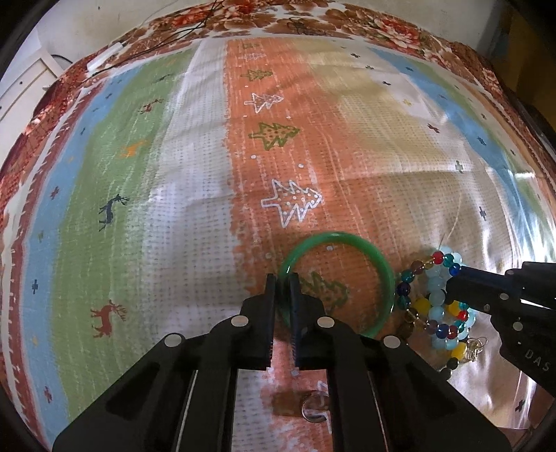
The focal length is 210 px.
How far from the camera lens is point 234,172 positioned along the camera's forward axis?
0.506 ft

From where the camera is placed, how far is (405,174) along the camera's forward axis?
0.158m

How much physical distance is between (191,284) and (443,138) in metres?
0.295

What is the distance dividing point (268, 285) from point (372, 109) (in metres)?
0.217

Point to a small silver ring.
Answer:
(315, 410)

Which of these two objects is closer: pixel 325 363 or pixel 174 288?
pixel 325 363

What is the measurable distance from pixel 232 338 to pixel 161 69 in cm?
41.7

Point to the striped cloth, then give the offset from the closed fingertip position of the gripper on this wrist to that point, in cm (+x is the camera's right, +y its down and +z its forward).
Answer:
(174,174), offset (-8.6, -7.9, 2.1)

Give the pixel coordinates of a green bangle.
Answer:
[377,264]

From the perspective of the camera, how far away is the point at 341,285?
4.82 inches

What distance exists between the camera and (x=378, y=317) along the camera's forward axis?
0.114 metres

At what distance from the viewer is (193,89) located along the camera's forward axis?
0.691ft

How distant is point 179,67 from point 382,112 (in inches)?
12.60

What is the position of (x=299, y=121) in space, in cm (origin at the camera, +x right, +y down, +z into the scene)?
(1.7, -10.2, 18.2)

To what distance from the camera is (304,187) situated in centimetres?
15.1

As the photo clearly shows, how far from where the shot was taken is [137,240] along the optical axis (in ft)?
0.406

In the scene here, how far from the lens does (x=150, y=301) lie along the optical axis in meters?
0.107

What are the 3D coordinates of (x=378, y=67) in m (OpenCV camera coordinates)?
(0.172, -0.287, 0.268)

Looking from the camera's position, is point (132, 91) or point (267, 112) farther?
point (132, 91)

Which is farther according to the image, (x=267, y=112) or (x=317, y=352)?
(x=267, y=112)
